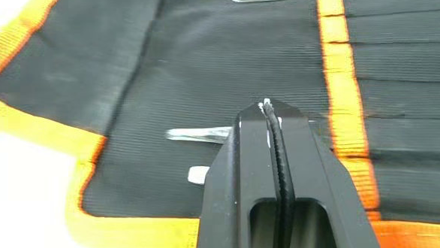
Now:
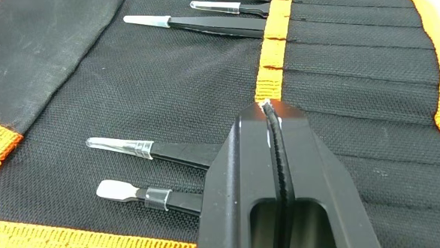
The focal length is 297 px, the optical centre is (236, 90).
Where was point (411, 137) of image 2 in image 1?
out of view
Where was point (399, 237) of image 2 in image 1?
out of view
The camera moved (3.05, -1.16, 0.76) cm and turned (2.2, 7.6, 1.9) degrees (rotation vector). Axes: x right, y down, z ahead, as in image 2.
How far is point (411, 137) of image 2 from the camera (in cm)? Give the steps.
In image 1: out of view, so can't triangulate
Depth by eye ≈ 10.4 cm
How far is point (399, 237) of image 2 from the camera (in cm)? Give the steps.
In image 1: out of view, so can't triangulate
Depth by eye ≈ 8.5 cm
